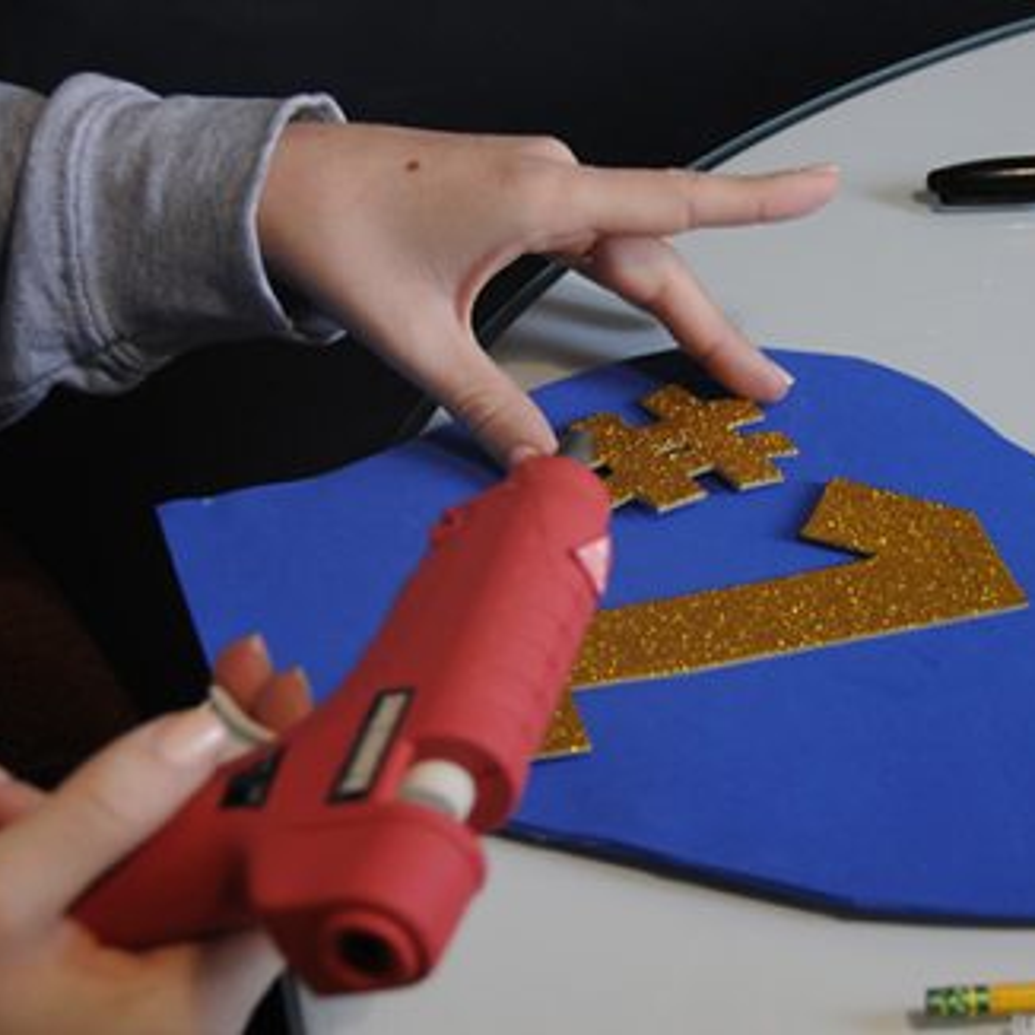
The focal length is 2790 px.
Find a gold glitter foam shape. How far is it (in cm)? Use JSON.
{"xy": [817, 601], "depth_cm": 78.5}
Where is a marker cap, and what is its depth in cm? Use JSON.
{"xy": [1011, 179], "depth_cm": 92.6}
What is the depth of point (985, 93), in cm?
98.5
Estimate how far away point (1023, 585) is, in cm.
79.1
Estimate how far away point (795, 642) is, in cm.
77.2
